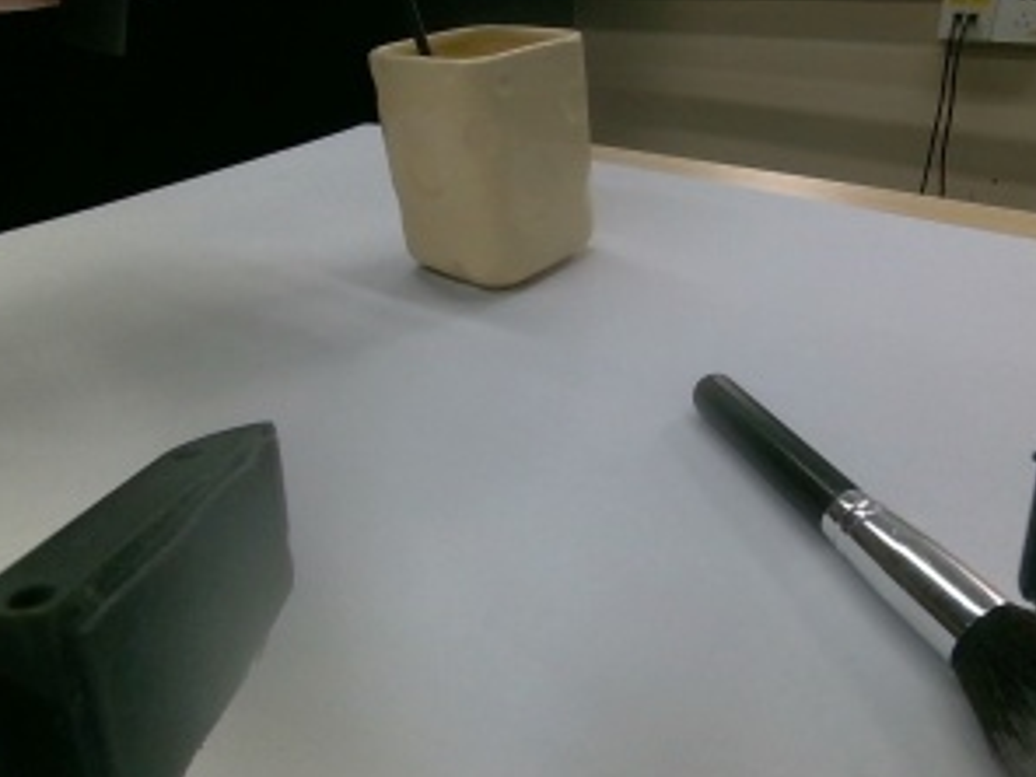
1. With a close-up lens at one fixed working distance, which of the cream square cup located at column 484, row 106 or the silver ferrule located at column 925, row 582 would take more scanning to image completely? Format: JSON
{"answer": "the cream square cup"}
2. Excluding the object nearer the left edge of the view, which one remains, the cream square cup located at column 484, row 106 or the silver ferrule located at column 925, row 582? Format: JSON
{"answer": "the silver ferrule"}
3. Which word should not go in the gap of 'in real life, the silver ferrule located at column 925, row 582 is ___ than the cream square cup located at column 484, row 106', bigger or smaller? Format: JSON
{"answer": "bigger"}
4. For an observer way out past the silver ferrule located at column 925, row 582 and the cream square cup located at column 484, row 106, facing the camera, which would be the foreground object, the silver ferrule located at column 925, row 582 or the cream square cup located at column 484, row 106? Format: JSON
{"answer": "the cream square cup"}
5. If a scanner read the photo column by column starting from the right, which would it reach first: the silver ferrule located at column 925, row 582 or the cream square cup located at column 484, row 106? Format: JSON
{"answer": "the silver ferrule"}
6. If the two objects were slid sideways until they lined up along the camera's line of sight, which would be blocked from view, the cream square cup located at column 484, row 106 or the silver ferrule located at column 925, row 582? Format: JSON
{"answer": "the cream square cup"}
